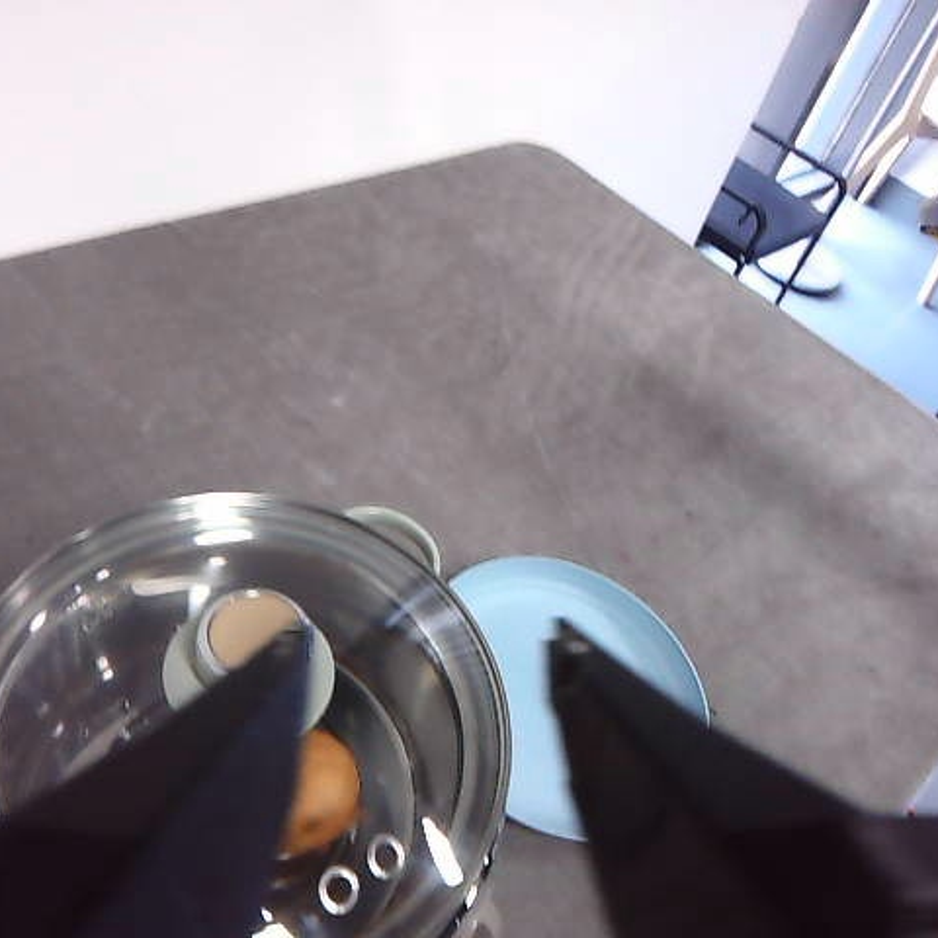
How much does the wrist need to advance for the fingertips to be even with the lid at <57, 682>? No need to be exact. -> 24 centimeters
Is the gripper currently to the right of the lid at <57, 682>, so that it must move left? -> yes
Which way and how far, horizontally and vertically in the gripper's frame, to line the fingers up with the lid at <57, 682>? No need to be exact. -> left 17 centimeters, then down 16 centimeters
